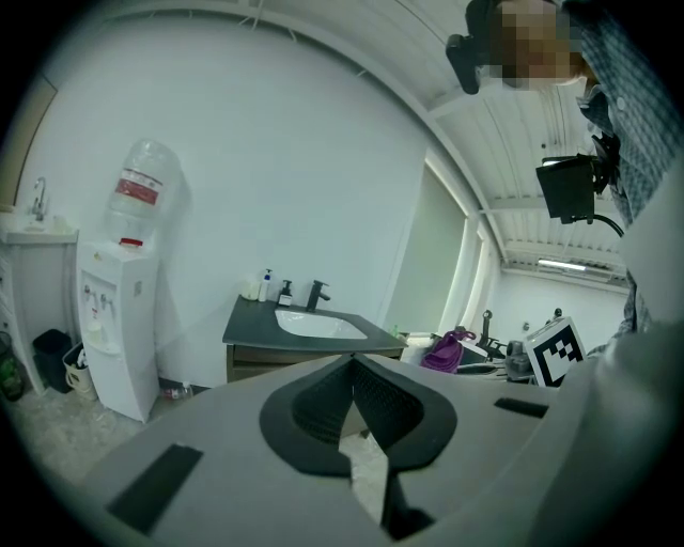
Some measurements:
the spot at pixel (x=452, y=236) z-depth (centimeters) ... 204.5
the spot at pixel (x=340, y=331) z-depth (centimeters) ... 93.6
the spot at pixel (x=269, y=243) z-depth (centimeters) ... 81.7
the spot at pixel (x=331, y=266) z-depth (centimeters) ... 101.5
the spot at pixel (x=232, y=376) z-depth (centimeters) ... 38.2
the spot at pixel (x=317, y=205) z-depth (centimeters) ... 91.2
